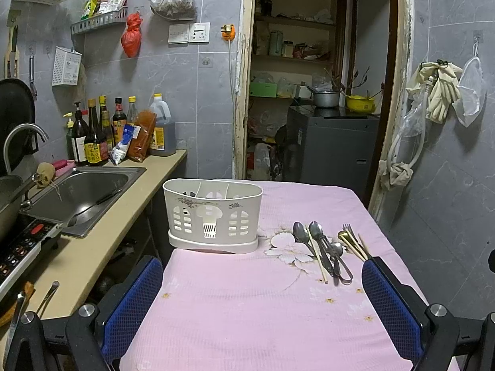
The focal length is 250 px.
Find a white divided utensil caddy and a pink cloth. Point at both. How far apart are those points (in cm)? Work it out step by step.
White divided utensil caddy: at (212, 216), depth ≈ 43.9 cm
Pink cloth: at (243, 342), depth ≈ 29.9 cm
Gap across the image ≈ 17.9 cm
Depth gap = 43.9 − 29.9 = 14.0 cm
Distance = √(gap across the image² + depth gap²) = √(17.9² + 14.0²) = 22.7 cm
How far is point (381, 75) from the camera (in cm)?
137.5
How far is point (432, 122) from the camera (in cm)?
86.8
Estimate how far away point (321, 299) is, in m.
0.38
